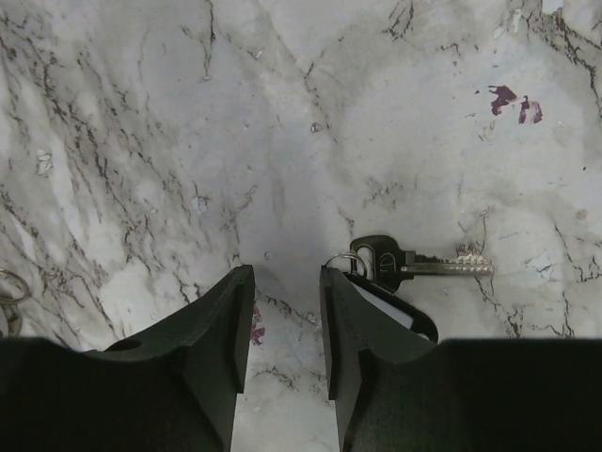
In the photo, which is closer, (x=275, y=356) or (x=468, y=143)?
(x=468, y=143)

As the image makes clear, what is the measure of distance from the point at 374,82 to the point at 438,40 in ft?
0.085

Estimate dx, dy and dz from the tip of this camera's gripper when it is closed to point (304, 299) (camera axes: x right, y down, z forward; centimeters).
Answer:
(0.7, 1.1, 0.9)

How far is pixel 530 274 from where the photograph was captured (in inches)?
5.80

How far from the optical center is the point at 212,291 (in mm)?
113

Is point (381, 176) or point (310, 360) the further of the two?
point (310, 360)

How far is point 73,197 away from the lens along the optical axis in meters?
0.156

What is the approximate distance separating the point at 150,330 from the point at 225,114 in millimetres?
90

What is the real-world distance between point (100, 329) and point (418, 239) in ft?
0.488

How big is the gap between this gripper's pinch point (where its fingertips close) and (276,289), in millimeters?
12

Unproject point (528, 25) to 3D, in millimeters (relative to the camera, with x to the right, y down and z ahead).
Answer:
(78, -71, 127)

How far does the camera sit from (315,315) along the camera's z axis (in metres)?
0.159

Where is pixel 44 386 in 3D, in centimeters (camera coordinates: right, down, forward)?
(-2.6, 1.5, 3.6)

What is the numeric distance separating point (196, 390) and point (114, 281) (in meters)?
0.111

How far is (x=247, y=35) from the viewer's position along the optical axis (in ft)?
0.443

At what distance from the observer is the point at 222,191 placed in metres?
0.150

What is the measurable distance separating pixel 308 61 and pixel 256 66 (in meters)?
0.019

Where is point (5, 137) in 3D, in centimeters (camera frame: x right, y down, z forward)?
(-12.5, -3.9, 15.2)

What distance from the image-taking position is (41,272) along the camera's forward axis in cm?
16.6

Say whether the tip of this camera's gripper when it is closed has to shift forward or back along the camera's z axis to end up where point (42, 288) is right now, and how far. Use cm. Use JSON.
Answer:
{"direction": "forward", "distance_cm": 1.9}

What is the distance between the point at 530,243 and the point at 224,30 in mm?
143

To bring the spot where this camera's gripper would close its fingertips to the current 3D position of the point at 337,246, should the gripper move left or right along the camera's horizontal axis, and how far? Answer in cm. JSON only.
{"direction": "right", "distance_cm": 2.0}

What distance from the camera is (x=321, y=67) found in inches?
5.34

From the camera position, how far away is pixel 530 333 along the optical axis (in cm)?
15.3
